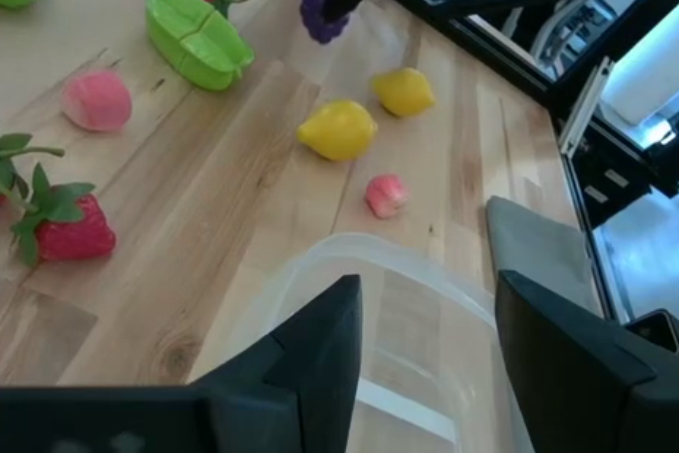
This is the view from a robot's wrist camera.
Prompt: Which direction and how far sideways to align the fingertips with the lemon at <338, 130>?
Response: From here, 4.2 cm to the left.

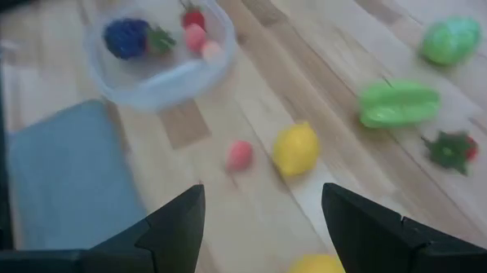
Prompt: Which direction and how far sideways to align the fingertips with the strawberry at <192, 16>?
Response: From here, 7.2 cm to the left.

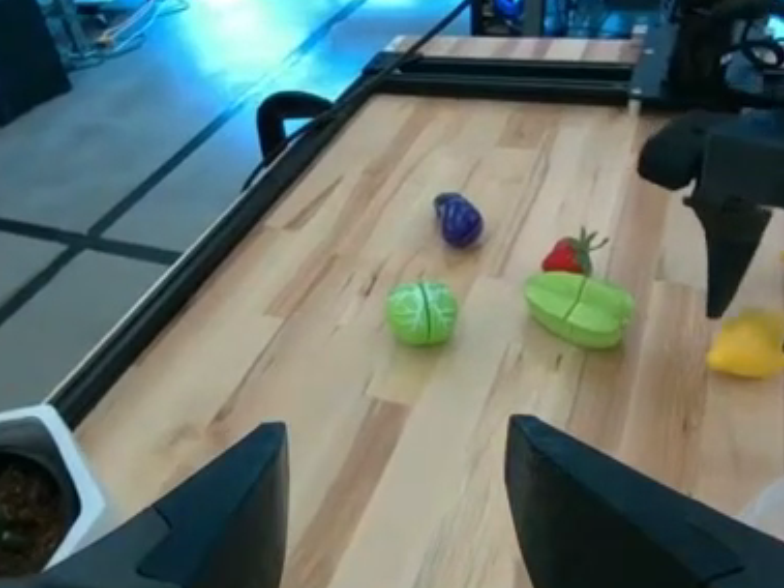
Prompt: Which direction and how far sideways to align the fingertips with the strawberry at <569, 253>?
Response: From here, 17.1 cm to the right.

